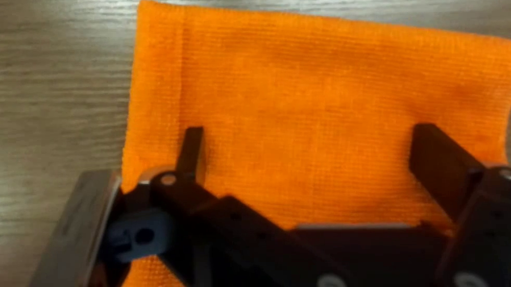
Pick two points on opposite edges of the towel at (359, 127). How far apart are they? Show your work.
True size ≈ 15.9 cm
Edge pixels: (129, 104), (504, 143)
Apparent size = √((504 - 129)² + (143 - 104)²) = 377 px
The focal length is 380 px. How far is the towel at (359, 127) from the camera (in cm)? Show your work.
Depth = focal length · true size / apparent size = 380 · 15.9 / 377 = 16.0 cm
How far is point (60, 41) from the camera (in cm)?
17.5
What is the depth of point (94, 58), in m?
0.17
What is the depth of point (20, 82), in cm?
17.6
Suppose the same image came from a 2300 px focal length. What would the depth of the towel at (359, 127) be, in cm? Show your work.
Depth = focal length · true size / apparent size = 2300 · 15.9 / 377 = 97.0 cm
